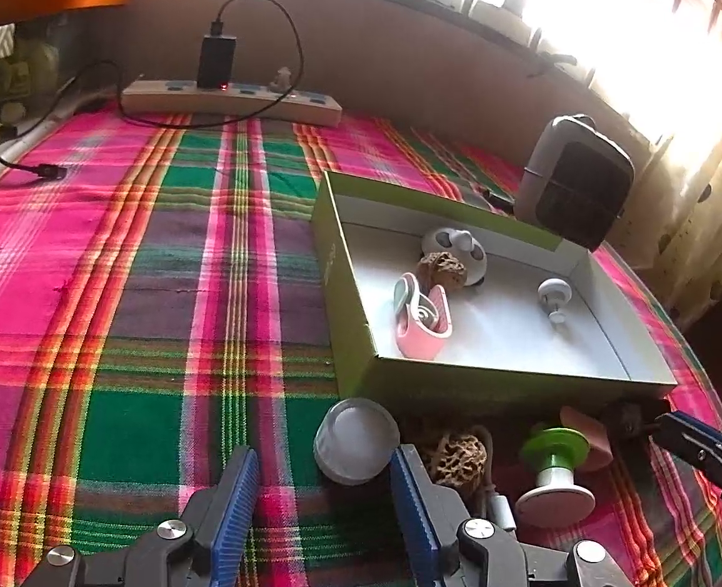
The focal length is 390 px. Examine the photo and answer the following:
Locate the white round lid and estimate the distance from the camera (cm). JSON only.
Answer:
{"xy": [357, 442], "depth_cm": 11.8}

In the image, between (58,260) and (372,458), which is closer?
(372,458)

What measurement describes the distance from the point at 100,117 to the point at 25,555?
419 mm

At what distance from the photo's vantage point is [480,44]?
0.514 metres

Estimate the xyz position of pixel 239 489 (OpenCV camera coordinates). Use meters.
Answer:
(-0.031, 0.050, 0.087)

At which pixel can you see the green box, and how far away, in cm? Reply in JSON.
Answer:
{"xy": [346, 307], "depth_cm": 15.5}

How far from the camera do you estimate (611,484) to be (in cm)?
16.0

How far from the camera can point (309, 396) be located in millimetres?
145

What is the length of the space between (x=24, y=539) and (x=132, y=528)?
4.0 cm

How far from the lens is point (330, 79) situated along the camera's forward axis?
522 mm

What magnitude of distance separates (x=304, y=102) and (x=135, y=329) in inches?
14.04

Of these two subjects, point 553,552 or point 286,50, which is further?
point 286,50

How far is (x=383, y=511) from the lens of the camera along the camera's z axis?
11.8 cm

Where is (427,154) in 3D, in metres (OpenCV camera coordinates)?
(0.086, -0.178, 0.466)

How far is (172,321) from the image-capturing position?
0.494 feet

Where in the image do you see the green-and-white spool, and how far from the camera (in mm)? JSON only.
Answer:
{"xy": [554, 470], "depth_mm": 127}

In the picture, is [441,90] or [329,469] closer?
[329,469]

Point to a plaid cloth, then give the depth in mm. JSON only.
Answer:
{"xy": [137, 307], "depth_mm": 150}

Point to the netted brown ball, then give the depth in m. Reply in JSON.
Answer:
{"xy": [460, 456], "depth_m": 0.115}

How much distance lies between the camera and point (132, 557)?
53mm

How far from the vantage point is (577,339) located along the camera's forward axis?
0.813ft

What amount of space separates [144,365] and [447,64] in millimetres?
610
